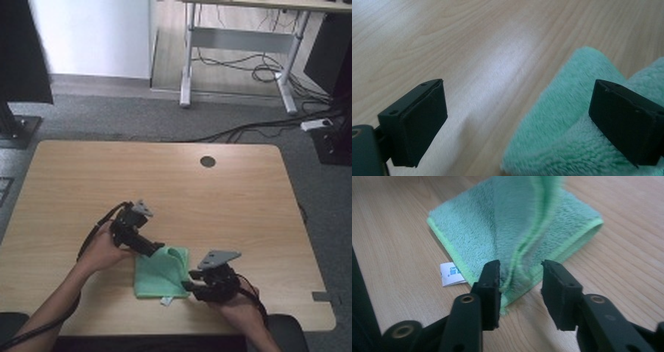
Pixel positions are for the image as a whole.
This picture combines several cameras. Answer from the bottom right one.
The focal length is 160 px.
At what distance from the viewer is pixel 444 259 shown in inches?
6.01

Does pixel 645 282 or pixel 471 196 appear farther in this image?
pixel 471 196

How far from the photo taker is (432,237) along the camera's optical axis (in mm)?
167

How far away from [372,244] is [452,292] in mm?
114

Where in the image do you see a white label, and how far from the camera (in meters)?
(450,274), 0.142 meters

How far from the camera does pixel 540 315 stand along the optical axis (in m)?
0.12

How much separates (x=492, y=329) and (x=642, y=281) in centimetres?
12.3

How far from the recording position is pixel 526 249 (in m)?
0.11

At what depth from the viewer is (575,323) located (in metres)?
0.07

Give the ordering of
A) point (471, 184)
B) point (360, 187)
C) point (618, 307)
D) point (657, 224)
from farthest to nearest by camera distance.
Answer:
point (360, 187) → point (471, 184) → point (657, 224) → point (618, 307)

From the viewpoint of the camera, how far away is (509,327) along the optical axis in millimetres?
119

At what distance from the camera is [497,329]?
11.9 centimetres

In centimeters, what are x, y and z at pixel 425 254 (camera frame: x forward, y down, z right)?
(15.8, -0.9, -8.2)

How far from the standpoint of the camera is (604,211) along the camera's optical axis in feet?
0.52

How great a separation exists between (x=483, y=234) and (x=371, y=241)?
12.6cm

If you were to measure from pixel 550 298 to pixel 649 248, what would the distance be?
0.12 meters

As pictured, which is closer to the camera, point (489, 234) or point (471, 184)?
point (489, 234)

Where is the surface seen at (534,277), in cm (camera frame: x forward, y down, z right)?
(11.6, 1.0, 2.0)
